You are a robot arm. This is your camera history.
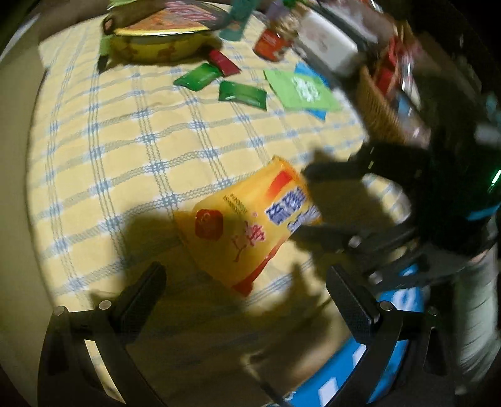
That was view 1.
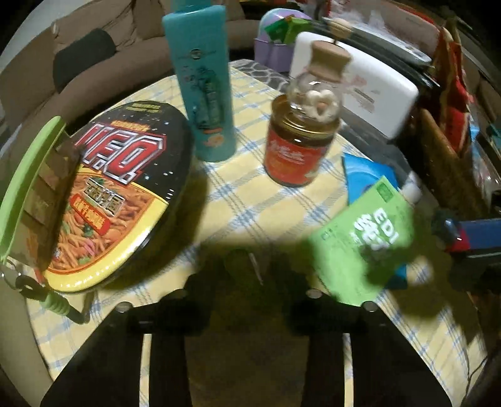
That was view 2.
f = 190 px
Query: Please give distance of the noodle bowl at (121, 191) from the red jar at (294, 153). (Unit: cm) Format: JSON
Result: {"estimate_cm": 10.3}
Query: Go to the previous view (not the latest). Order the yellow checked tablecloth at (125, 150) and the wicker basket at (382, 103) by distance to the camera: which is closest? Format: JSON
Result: {"estimate": "yellow checked tablecloth"}
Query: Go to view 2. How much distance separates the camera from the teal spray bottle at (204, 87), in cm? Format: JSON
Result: {"estimate_cm": 9.2}
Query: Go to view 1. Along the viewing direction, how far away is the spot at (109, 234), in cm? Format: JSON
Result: {"estimate_cm": 10.8}
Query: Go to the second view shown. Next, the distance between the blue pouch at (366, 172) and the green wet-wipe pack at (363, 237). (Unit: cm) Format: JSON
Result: {"estimate_cm": 6.7}
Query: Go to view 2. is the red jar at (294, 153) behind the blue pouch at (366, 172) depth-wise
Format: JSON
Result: {"estimate": false}
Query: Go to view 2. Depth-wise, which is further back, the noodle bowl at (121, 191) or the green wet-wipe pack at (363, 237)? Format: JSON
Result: {"estimate": "green wet-wipe pack"}
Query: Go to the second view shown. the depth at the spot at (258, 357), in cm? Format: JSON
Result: {"estimate_cm": 9.2}
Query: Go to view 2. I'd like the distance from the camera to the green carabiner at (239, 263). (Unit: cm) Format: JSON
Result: {"estimate_cm": 12.3}
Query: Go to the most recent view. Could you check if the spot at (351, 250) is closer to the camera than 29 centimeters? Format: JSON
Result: {"estimate": true}
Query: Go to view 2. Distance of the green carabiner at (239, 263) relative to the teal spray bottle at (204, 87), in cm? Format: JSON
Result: {"estimate_cm": 11.0}
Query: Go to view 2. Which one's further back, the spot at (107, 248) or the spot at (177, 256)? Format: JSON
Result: {"estimate": "spot at (177, 256)"}
